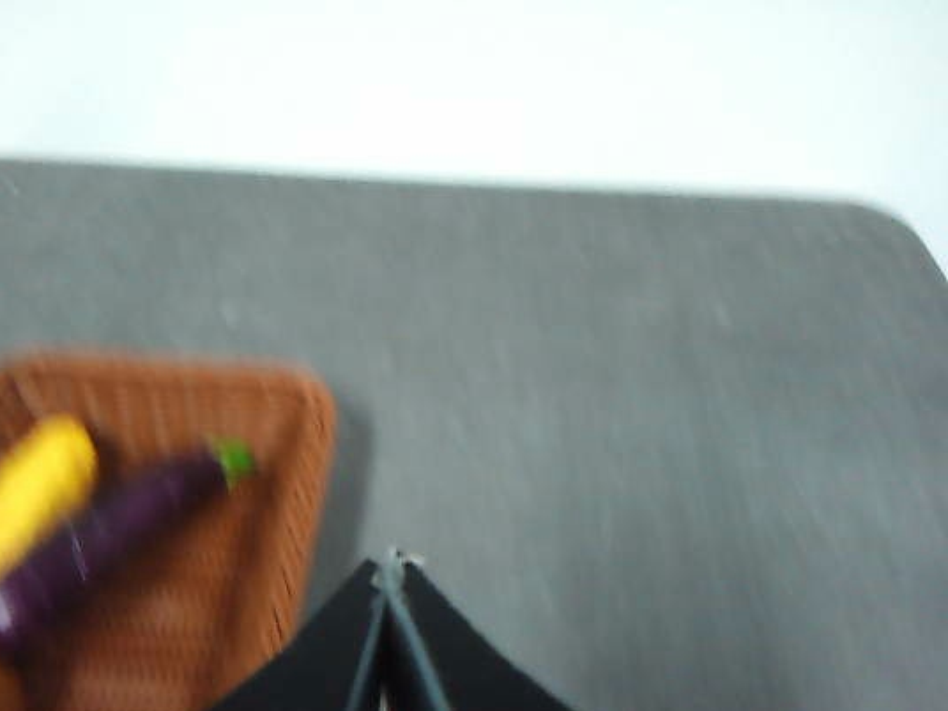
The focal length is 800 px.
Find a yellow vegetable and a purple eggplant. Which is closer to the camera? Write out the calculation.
Yellow vegetable: pixel (41, 481), depth ~ 38.0 cm
Purple eggplant: pixel (92, 540), depth ~ 34.2 cm
Compare the depths: 34.2 < 38.0
Closer to the camera: purple eggplant
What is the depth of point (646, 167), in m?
0.633
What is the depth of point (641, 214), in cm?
64.8
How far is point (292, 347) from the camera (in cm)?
52.4
